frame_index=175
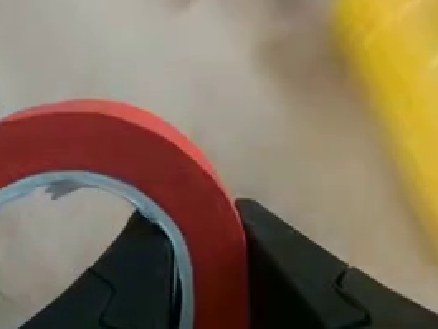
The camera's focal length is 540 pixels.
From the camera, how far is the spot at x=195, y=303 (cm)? about 8.8 centimeters
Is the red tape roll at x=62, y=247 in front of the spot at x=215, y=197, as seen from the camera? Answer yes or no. no
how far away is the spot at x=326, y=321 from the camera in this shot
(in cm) about 6.4 centimeters
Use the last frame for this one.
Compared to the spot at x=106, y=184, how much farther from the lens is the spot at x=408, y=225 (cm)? about 16.1 centimeters
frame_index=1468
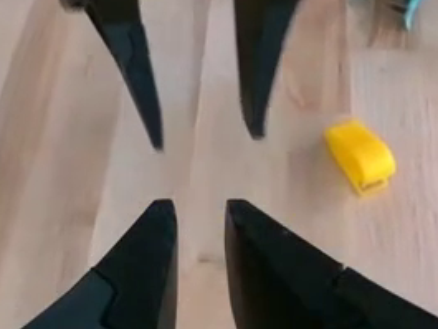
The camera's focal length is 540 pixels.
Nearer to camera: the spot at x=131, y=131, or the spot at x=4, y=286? the spot at x=4, y=286
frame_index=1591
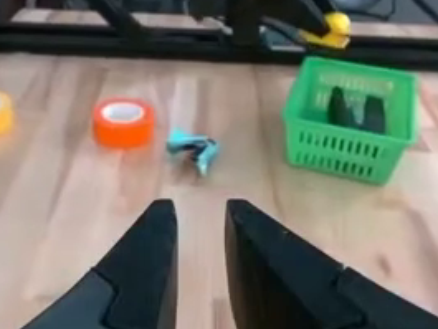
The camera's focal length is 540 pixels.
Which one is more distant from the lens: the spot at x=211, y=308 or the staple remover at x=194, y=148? the staple remover at x=194, y=148
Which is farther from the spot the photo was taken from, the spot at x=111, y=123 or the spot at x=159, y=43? the spot at x=159, y=43
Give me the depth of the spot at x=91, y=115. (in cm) about 57.8 centimeters
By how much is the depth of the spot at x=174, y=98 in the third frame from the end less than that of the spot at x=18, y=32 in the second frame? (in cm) 10.8 centimeters
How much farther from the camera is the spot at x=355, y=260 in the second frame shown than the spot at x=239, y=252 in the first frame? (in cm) 18.4 centimeters
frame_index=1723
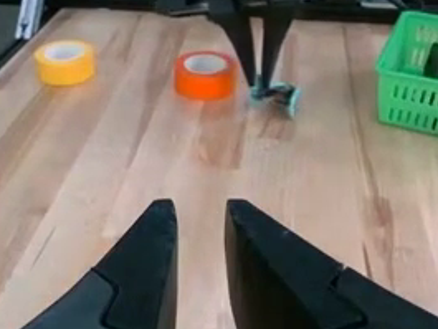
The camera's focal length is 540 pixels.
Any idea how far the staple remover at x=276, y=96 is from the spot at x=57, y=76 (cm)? about 22.2 centimeters
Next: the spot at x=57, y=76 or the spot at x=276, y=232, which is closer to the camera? the spot at x=276, y=232
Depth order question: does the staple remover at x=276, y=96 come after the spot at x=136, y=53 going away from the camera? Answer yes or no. no
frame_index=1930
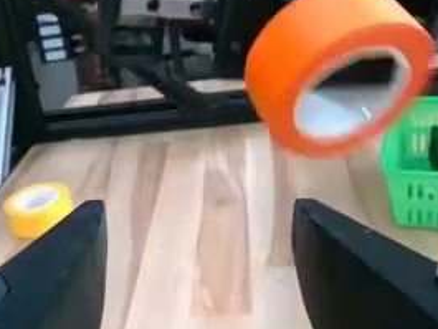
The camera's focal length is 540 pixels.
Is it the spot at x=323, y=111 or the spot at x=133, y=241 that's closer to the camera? the spot at x=323, y=111
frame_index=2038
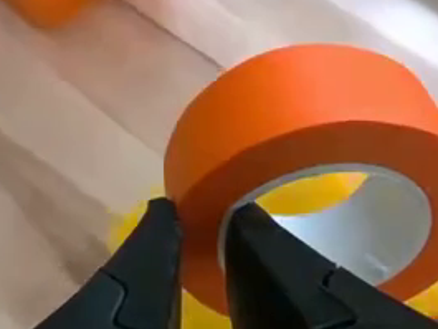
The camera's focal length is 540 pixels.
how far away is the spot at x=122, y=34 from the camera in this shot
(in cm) about 26.6 centimeters
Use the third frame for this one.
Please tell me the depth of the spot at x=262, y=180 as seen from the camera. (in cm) about 50.0 centimeters
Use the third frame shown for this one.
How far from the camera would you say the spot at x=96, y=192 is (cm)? about 46.6 centimeters
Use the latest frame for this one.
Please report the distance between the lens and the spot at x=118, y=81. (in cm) about 25.5 centimeters
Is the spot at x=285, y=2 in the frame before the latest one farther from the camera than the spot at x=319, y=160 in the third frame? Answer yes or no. no
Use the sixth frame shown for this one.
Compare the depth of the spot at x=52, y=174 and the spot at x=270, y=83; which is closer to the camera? the spot at x=270, y=83
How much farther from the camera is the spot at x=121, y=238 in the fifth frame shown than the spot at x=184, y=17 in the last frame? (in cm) 19.2 centimeters
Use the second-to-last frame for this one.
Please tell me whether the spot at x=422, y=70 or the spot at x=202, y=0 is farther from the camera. the spot at x=202, y=0
